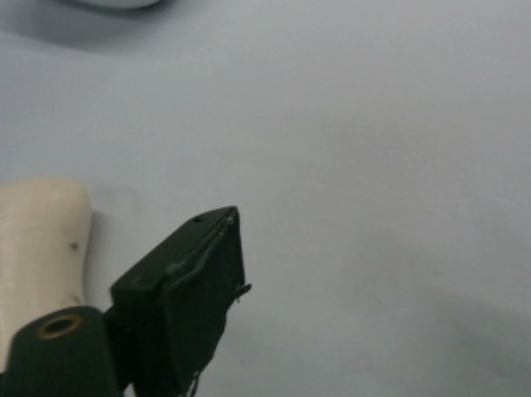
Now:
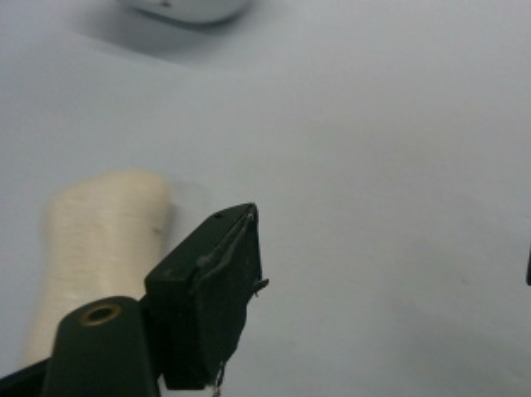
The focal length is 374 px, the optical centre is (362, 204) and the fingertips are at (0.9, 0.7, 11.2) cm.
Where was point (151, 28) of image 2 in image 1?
[73, 17]
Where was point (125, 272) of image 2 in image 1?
[28, 298]
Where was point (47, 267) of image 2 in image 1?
out of view
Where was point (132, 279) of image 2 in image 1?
[37, 305]
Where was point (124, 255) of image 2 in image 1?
[27, 278]
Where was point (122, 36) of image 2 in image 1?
[40, 28]
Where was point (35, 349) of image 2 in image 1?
out of view
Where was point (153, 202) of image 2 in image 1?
[69, 213]
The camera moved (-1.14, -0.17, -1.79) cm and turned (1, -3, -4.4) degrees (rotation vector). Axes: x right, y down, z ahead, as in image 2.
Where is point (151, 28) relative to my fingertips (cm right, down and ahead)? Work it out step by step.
In image 1: (73, 17)
Lens distortion: small
With the camera's turn undone = (73, 17) rotated by (-1, 3, 4.4) degrees = (119, 12)
Shift in x = 119 - 151 = -32 px
Pixels from centre = 119 - 362 = -243 px
Depth = (focal length * move right - pixels from centre * move ahead) / shift = (374 * (-1.14) - (-243) * (-1.79)) / (-32) = (-426.36 - 434.97) / (-32) = -861.33 / (-32) = 26.9 cm
Right of the camera ≈ -15.4 cm
Down from the camera ≈ -12.9 cm
Offset = (right, down, depth) - fingertips = (-15.4, -12.9, 26.9) - (0.9, 0.7, 11.2) = (-16.3, -13.6, 15.7) cm
If I closed now, would that point be between the fingertips? no
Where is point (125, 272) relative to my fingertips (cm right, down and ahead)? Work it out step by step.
In image 1: (28, 298)
Lens distortion: small
With the camera's turn undone = (28, 298) rotated by (-1, 3, 4.4) degrees = (54, 276)
Shift in x = 54 - 125 = -71 px
Pixels from centre = 54 - 362 = -308 px
Depth = (focal length * move right - pixels from centre * move ahead) / shift = (374 * (-1.14) - (-308) * (-1.79)) / (-71) = (-426.36 - 551.32) / (-71) = -977.68 / (-71) = 13.8 cm
Right of the camera = (x - centre x) * depth / focal length = (125 - 362) * 13.8 / 374 = -8.7 cm
Down from the camera = (y - centre y) * depth / focal length = (272 - 204) * 13.8 / 374 = 2.5 cm
Offset = (right, down, depth) - fingertips = (-8.7, 2.5, 13.8) - (0.9, 0.7, 11.2) = (-9.6, 1.8, 2.6) cm
If I closed now, would that point be between the fingertips? no
